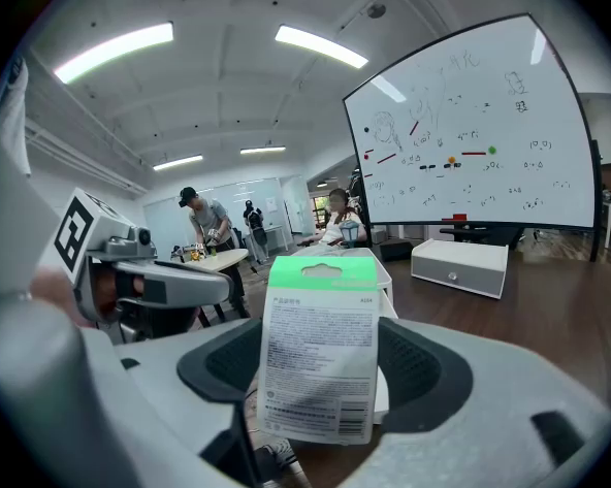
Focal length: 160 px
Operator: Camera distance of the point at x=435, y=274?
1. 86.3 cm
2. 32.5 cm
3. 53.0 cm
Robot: 2
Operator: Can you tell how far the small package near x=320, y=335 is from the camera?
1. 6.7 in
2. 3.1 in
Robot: 2
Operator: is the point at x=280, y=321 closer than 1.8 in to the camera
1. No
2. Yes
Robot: 1
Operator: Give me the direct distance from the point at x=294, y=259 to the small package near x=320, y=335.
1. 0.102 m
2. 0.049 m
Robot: 2
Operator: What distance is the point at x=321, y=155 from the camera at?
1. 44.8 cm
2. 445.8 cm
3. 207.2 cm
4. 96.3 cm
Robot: 2
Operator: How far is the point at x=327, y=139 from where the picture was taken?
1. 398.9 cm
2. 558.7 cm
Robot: 1
